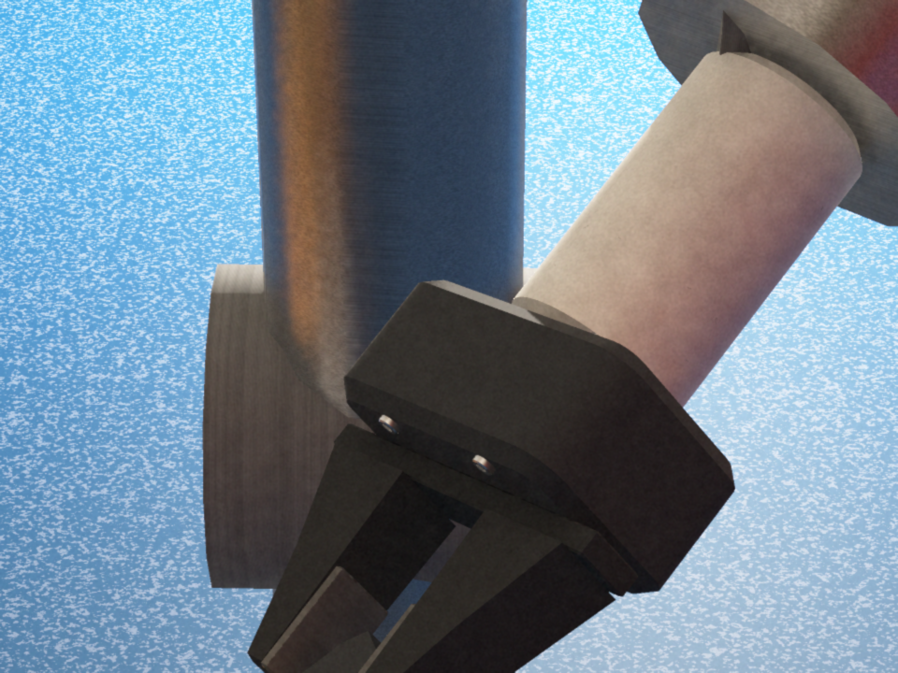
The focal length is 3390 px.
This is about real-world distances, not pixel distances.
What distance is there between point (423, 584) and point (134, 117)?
834mm

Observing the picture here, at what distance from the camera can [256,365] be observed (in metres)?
1.05

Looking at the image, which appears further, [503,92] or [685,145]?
[503,92]

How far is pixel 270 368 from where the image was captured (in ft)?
3.43

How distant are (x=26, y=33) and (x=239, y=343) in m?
0.98

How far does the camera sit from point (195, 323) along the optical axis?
1.61 m

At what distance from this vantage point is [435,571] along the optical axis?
1065mm

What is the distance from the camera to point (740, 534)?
1.41 meters

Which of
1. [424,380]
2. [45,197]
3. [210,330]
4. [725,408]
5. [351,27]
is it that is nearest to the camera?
[424,380]

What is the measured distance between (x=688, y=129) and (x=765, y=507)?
734mm

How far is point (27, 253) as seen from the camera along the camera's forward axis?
1.69 m

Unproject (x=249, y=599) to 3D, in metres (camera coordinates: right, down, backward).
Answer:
(-0.080, 0.105, -1.357)

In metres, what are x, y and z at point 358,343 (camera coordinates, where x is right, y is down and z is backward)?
(-0.027, 0.002, -1.023)

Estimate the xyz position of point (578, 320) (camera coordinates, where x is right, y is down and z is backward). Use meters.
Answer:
(0.027, -0.003, -0.699)

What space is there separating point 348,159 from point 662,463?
1.037 feet

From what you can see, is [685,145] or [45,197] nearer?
[685,145]

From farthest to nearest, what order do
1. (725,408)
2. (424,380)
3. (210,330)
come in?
(725,408)
(210,330)
(424,380)

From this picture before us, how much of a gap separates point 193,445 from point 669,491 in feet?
2.67

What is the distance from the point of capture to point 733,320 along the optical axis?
712 mm

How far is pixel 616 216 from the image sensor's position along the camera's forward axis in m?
0.71

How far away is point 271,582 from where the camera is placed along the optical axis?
1.07m

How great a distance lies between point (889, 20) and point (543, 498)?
12.3 cm

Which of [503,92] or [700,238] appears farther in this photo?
[503,92]
